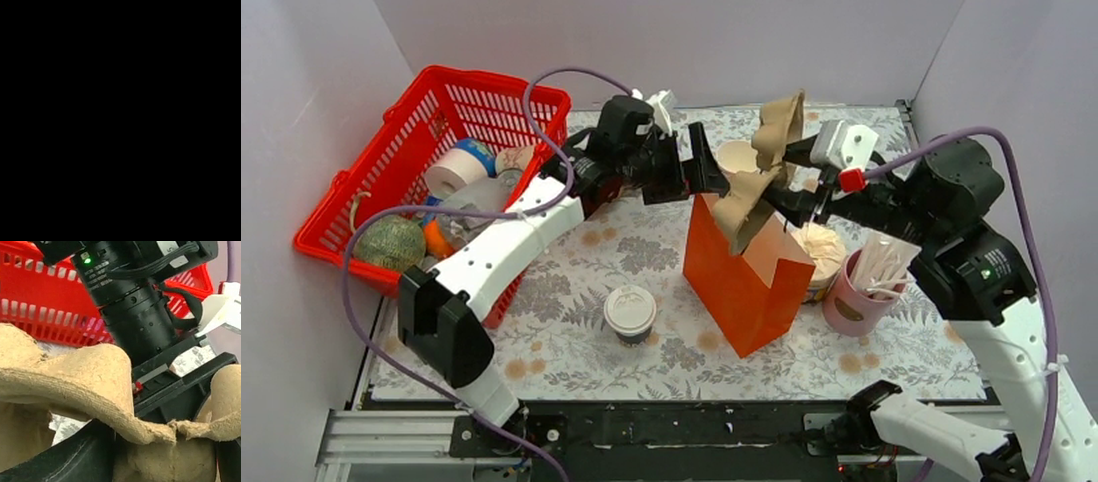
What's the camera's distance to the carrier seen at (169, 460)? Report lengths in inches. Round it. 4
In this picture, how far from the camera is pixel (2, 372)? Report lengths in inches. Round it. 4
depth from camera for pixel (5, 251)
Report lengths in inches. Round it. 20
Pixel (222, 357) or pixel (106, 441), farther from camera? pixel (222, 357)
Which one is more distant from the lens: pixel (223, 394) or pixel (35, 335)? pixel (35, 335)
Please compute the straight-line distance between the carrier seen at (169, 460) and pixel (35, 335). Report lengths in inches. Round it. 25
Using depth, how far is pixel (222, 357) from pixel (156, 259)? Report lengths in inches. Round it. 4
